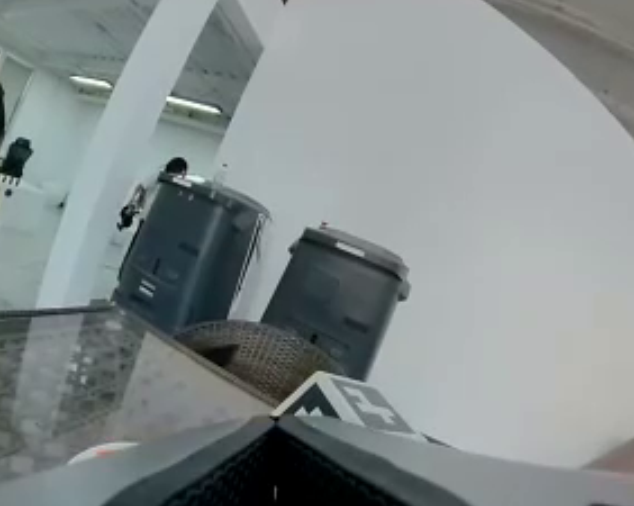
Find the distance between point (183,12) and the camera.
A) 0.76 m
B) 1.62 m
C) 0.36 m
-> B) 1.62 m
Depth estimate for point (414,16), please.
A) 1.35 m
B) 2.26 m
C) 3.80 m
-> B) 2.26 m
For this image, determine the depth of point (315,46).
A) 2.39 m
B) 1.27 m
C) 0.67 m
D) 0.36 m
-> A) 2.39 m
As seen in the photo, which lies farther from the camera: point (7,226) or point (414,23)?
A) point (7,226)
B) point (414,23)
-> A) point (7,226)
Point (432,151) is how far from the camera?
A) 1.18 m
B) 4.07 m
C) 7.57 m
D) 2.19 m
-> D) 2.19 m
Find the depth of point (7,403).
A) 0.56 m
B) 0.25 m
C) 1.23 m
D) 0.12 m
-> B) 0.25 m
